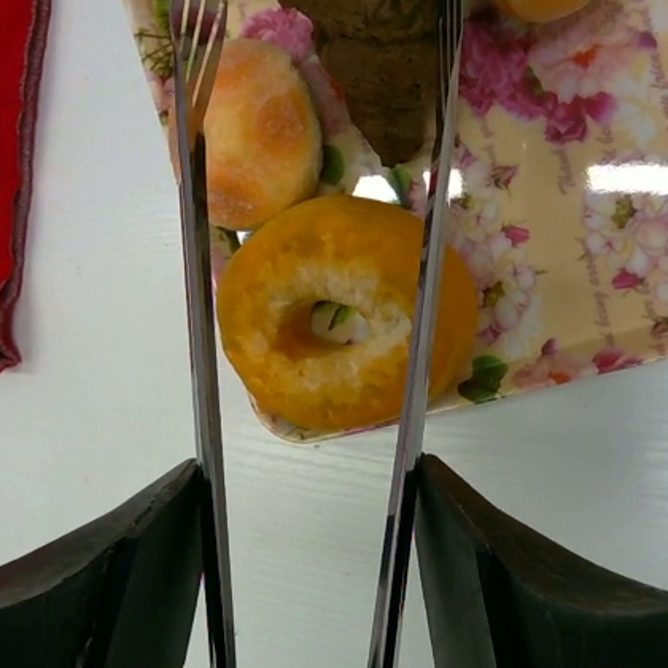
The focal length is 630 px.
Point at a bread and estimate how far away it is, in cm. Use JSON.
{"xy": [261, 128], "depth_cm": 21.8}
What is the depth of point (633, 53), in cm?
19.9
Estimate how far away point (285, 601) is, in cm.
29.7
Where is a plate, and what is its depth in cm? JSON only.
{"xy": [646, 190], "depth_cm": 20.5}
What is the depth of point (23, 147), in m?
0.303
